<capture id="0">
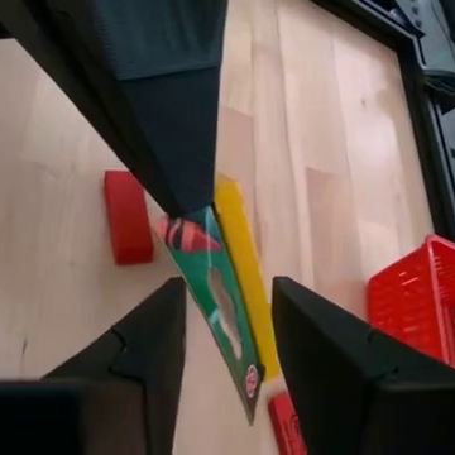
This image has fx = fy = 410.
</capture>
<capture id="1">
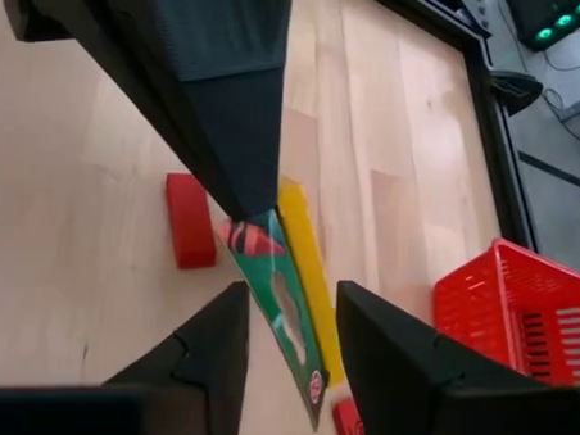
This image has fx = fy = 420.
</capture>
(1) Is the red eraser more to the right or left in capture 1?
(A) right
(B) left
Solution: B
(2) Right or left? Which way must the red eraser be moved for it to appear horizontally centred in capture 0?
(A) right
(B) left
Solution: A
